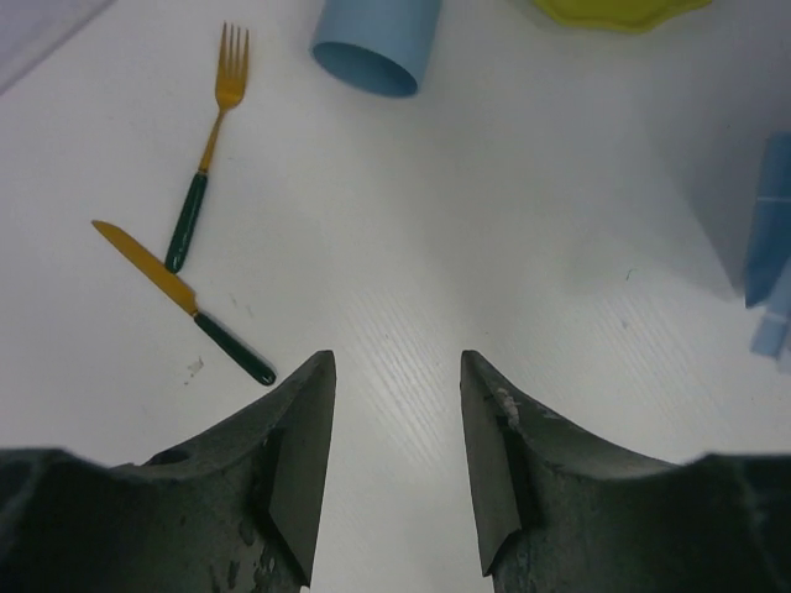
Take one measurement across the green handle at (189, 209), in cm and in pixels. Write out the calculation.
Real span ~ 8.2 cm
Edges: (171, 270), (201, 172)
Span in the image = sqrt((201 - 171)**2 + (270 - 172)**2) = 102 px
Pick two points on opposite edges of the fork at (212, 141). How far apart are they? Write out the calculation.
Real span ~ 18.9 cm
Edges: (182, 266), (241, 28)
Span in the image = sqrt((241 - 182)**2 + (266 - 28)**2) = 245 px
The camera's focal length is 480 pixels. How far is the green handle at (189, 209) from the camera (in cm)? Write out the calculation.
Distance = focal length * real span / span in the image = 480 * 8.2 / 102 = 38.6 cm
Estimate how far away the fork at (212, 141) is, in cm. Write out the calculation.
Distance = focal length * real span / span in the image = 480 * 18.9 / 245 = 37.0 cm
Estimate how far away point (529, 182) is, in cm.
36.1
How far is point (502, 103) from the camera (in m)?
0.355
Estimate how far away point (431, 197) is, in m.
0.368
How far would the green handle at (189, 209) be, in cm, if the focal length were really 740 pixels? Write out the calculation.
Distance = focal length * real span / span in the image = 740 * 8.2 / 102 = 59.5 cm
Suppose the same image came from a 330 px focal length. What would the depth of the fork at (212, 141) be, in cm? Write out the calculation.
Distance = focal length * real span / span in the image = 330 * 18.9 / 245 = 25.5 cm
